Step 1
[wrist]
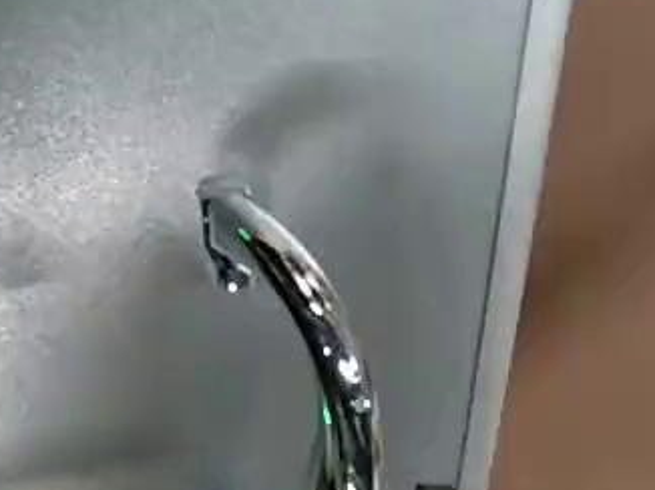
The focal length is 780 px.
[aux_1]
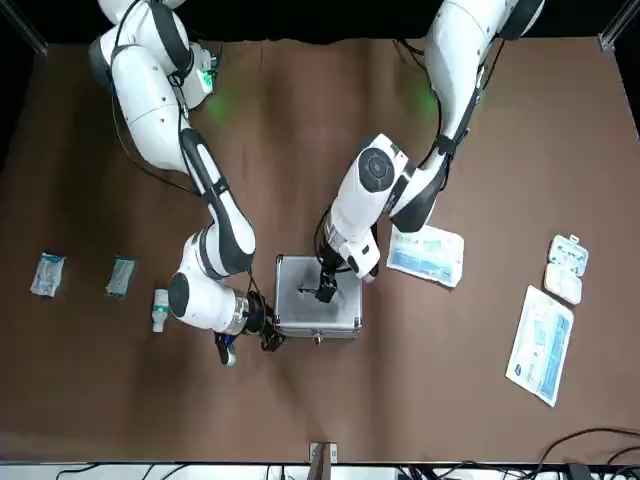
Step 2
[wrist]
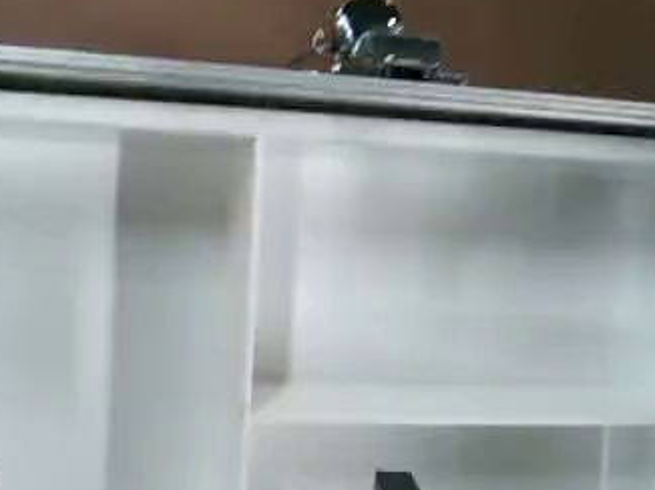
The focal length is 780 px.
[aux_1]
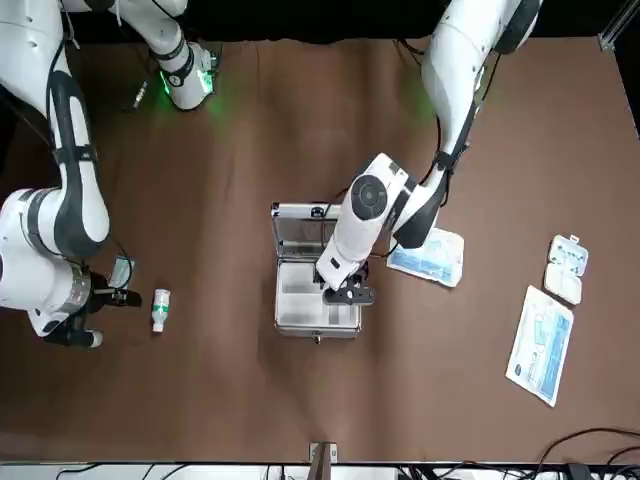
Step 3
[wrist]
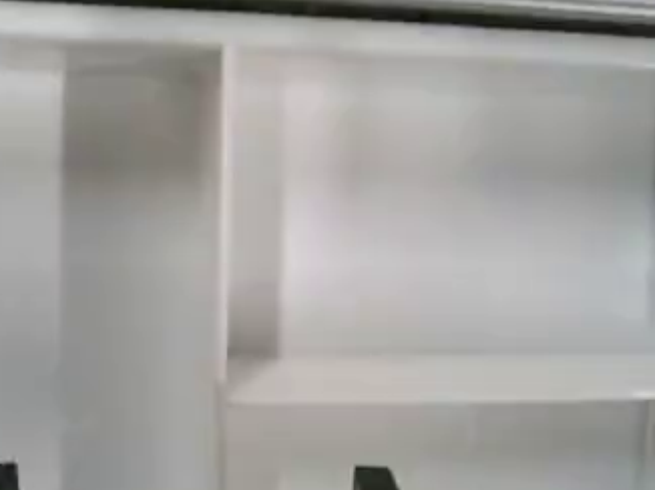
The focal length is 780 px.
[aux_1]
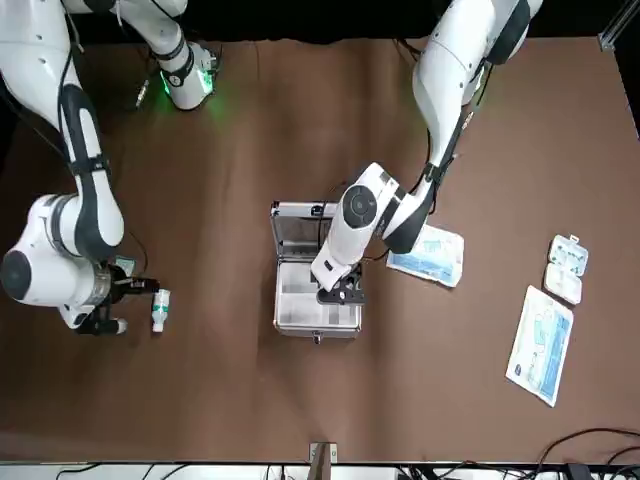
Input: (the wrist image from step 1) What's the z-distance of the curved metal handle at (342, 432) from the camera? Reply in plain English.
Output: The curved metal handle at (342, 432) is at a depth of 0.148m.
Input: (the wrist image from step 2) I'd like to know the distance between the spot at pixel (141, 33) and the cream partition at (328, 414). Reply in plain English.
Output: The spot at pixel (141, 33) and the cream partition at (328, 414) sit about 0.157m from each other.
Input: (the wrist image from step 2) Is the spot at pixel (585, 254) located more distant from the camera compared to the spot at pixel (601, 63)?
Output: Nope
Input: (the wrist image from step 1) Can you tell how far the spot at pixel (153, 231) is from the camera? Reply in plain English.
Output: The distance between the lens and the spot at pixel (153, 231) is 0.161m.
